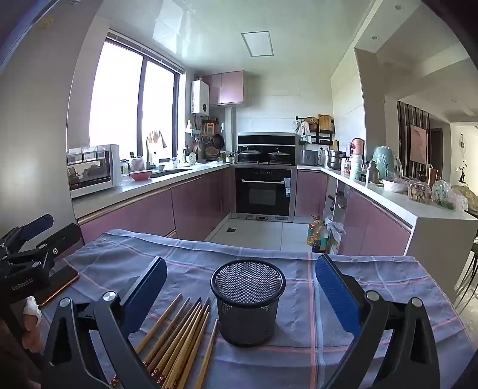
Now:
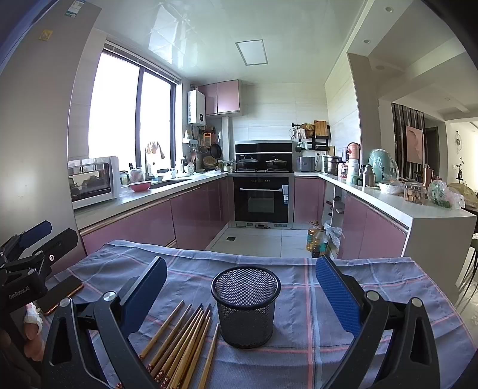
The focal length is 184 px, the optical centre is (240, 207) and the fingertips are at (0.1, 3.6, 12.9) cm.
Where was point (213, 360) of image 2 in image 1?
[211, 359]
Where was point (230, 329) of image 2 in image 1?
[230, 327]
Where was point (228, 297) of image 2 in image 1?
[228, 293]
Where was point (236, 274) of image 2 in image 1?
[237, 267]
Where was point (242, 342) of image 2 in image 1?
[242, 340]
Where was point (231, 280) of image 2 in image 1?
[232, 274]
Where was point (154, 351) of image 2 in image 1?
[149, 347]
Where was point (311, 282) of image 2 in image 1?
[314, 278]
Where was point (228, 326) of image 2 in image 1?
[228, 323]
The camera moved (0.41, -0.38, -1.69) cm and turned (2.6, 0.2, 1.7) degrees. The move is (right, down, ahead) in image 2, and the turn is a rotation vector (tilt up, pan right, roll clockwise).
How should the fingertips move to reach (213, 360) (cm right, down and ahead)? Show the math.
Match in image 1: (211, 359)
Lens distortion: too large to triangulate
Estimated depth ≈ 17.9 cm
Right of the camera ≈ -3.5 cm
Down from the camera ≈ 20.4 cm
Offset = (right, down, depth) - fingertips = (-3.5, 20.4, 17.9) - (0.1, 3.6, 12.9) = (-3.6, 16.8, 5.0) cm
If I closed now, would that point be between the fingertips? no
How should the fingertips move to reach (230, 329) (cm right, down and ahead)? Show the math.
Match in image 1: (230, 327)
Lens distortion: too large to triangulate
Estimated depth ≈ 19.9 cm
Right of the camera ≈ -1.2 cm
Down from the camera ≈ 15.7 cm
Offset = (right, down, depth) - fingertips = (-1.2, 15.7, 19.9) - (0.1, 3.6, 12.9) = (-1.3, 12.1, 7.0) cm
If I closed now, would that point be between the fingertips? no
